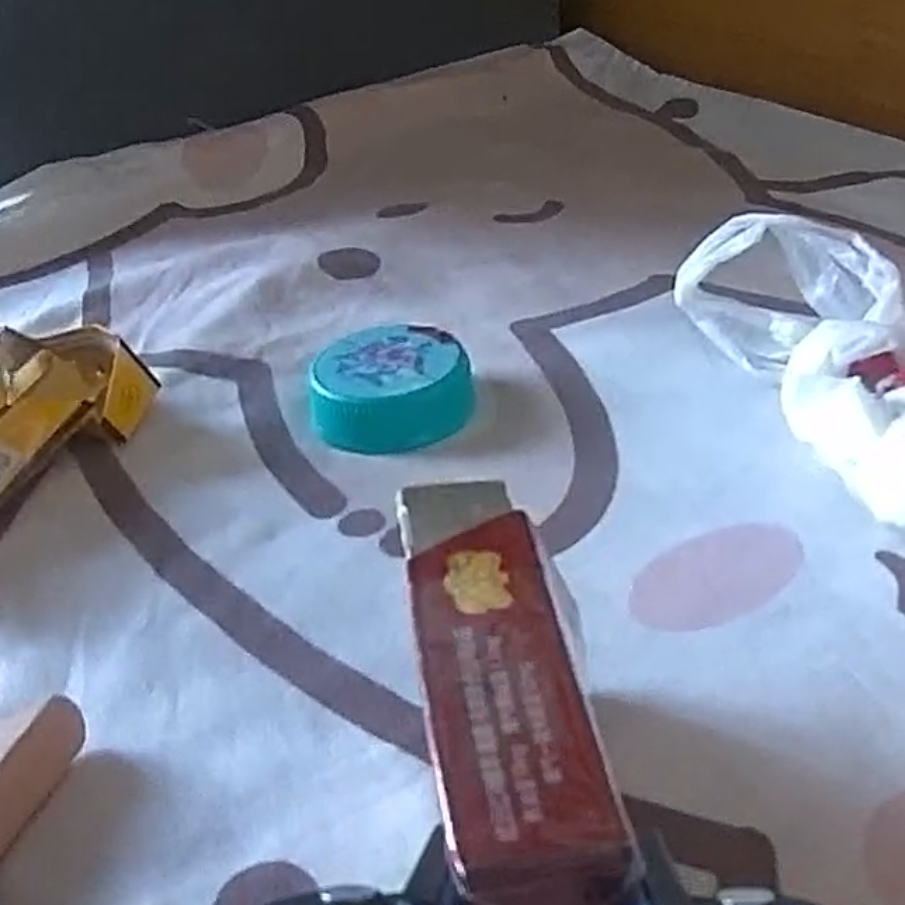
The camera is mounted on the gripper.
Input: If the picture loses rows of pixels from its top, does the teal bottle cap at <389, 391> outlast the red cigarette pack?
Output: no
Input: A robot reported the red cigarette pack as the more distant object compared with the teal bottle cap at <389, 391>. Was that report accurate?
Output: no
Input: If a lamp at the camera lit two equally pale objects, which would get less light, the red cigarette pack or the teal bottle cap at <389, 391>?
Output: the teal bottle cap
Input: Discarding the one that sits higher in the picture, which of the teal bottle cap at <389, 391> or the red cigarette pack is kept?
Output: the red cigarette pack
